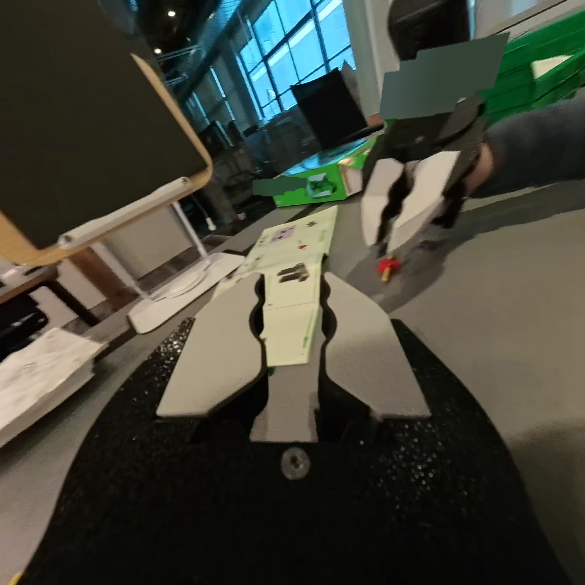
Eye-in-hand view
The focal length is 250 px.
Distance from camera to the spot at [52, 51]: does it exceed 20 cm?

Yes.

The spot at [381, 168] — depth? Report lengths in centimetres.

22.5 cm.

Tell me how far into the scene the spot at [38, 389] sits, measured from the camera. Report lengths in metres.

0.292 m.

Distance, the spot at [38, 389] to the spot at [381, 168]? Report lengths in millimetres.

452 mm.

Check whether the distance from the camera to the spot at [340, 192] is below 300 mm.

No.

